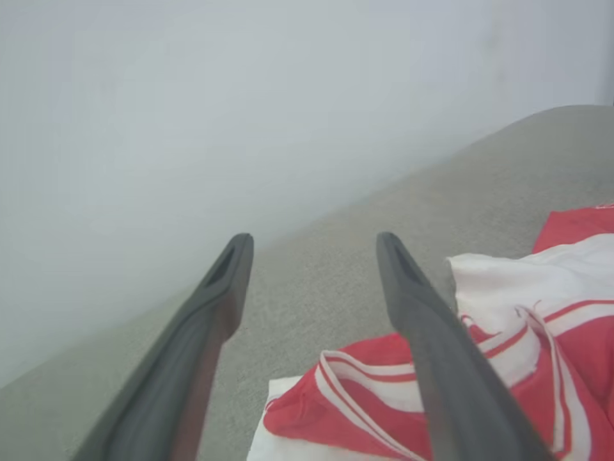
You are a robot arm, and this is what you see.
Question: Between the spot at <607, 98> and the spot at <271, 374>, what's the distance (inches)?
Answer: About 49.7 in apart.

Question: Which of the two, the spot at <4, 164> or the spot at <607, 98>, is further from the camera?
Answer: The spot at <607, 98>, by depth.

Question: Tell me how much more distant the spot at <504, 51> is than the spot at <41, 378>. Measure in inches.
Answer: The spot at <504, 51> is farther by 12.2 in.

